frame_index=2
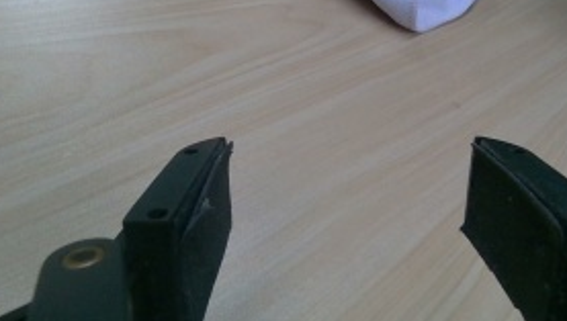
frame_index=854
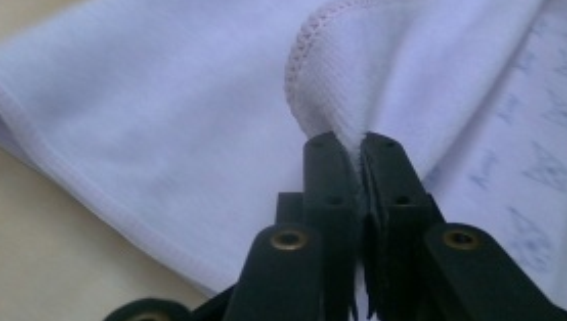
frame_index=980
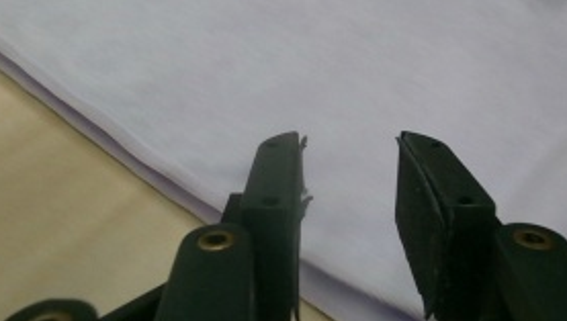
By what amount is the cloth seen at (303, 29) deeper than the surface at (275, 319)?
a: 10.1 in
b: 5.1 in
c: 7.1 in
c: 7.1 in

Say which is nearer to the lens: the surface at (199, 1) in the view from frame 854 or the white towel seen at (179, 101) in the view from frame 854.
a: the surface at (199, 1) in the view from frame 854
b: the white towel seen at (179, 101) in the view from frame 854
b: the white towel seen at (179, 101) in the view from frame 854

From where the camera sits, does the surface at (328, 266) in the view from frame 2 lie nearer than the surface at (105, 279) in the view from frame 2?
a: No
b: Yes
a: No

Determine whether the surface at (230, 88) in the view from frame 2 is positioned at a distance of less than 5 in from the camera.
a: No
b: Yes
a: No

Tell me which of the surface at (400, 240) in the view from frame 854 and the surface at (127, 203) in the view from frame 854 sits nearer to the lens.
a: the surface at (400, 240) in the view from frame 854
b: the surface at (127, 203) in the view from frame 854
a: the surface at (400, 240) in the view from frame 854

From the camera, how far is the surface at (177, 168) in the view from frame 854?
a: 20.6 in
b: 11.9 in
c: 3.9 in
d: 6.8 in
d: 6.8 in

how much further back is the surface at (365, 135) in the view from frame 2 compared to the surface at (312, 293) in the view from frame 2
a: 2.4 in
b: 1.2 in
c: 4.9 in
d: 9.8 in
a: 2.4 in

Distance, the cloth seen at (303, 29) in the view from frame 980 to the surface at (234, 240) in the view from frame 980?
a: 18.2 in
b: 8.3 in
b: 8.3 in

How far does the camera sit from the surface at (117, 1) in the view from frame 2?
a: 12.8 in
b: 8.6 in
b: 8.6 in

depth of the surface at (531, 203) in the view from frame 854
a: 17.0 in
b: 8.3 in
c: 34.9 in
b: 8.3 in

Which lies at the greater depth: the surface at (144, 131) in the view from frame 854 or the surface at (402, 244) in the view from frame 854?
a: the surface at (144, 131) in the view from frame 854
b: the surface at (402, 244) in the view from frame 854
a: the surface at (144, 131) in the view from frame 854

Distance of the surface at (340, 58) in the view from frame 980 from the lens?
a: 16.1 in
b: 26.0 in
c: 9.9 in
c: 9.9 in

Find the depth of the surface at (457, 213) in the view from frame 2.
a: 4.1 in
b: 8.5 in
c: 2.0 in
b: 8.5 in

